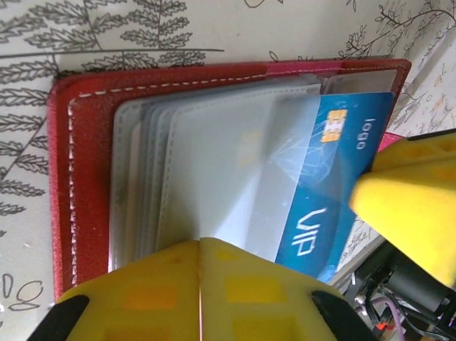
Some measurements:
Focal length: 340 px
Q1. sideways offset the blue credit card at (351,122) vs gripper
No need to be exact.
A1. Right 5 cm

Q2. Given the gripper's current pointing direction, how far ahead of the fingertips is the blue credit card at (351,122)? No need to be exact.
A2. 3 cm

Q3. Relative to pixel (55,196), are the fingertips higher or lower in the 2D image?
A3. Lower

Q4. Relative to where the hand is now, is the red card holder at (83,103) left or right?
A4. Left

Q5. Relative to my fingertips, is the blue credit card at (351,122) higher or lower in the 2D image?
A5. Higher

